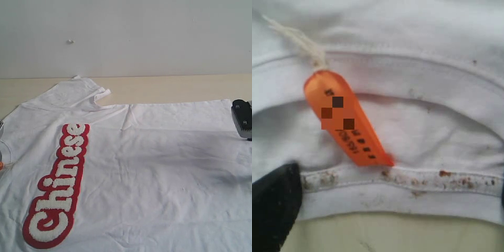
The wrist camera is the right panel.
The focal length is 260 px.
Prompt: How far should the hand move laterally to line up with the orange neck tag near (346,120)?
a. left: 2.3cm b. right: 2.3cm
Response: a

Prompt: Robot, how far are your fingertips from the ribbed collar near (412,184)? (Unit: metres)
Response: 0.008m.

